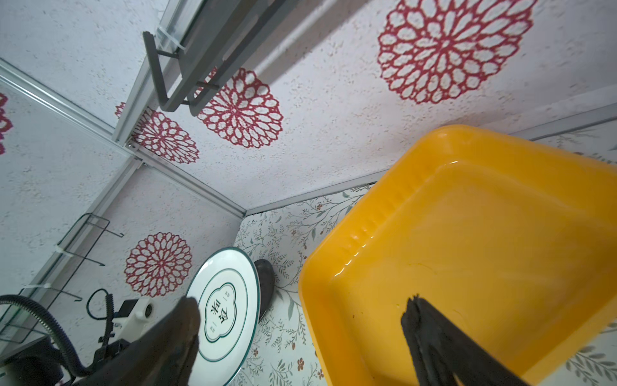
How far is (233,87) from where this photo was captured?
40.8 centimetres

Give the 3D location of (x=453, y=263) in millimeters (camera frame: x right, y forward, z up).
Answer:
(197, 290, -95)

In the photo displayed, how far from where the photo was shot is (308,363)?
1.190ft

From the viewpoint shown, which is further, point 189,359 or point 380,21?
point 380,21

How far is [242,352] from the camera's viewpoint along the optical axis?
0.27 m

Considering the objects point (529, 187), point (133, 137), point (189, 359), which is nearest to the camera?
point (189, 359)

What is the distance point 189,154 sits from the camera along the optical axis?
0.62 meters

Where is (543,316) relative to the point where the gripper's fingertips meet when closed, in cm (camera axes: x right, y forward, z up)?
(24.3, 12.5, -7.3)

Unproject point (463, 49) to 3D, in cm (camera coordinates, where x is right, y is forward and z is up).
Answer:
(20.8, 28.4, 17.2)

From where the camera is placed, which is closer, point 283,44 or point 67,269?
point 283,44

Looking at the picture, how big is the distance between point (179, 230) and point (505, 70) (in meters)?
0.84

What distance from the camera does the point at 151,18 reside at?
0.33 m

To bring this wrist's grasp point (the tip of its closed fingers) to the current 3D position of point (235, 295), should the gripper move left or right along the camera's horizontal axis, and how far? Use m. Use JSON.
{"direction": "left", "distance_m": 0.107}

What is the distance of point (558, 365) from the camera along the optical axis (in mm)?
159

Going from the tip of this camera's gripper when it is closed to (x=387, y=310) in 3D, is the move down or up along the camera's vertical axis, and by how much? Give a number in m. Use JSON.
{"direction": "down", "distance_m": 0.118}

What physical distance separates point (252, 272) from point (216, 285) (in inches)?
3.66

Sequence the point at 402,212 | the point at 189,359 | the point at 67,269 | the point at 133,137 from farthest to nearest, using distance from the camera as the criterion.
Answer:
the point at 133,137, the point at 67,269, the point at 402,212, the point at 189,359

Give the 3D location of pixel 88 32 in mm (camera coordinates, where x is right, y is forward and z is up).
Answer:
(-378, 372, 253)

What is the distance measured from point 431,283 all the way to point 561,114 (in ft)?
0.97

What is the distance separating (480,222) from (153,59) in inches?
19.85

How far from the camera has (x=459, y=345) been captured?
2.64 inches

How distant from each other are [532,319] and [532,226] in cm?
9.8

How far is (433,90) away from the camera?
0.34 meters

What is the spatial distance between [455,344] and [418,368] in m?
0.03

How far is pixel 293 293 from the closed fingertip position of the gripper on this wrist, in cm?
40.0

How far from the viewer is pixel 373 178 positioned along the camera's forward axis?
48.8 cm
